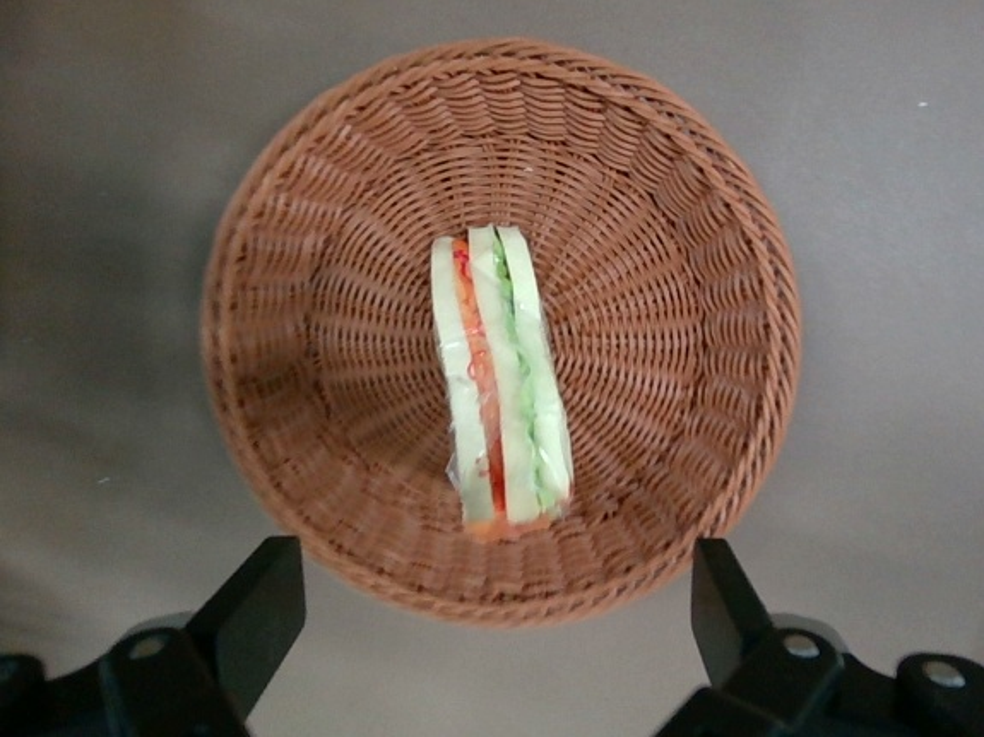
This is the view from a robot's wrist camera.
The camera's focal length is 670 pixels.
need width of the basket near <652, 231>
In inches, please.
Roughly 11.5 inches
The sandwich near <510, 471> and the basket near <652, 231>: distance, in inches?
Roughly 6.0 inches
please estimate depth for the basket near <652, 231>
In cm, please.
Roughly 35.2 centimetres
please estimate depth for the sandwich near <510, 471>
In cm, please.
Roughly 27.1 centimetres
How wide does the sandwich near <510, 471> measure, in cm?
Roughly 4.7 centimetres
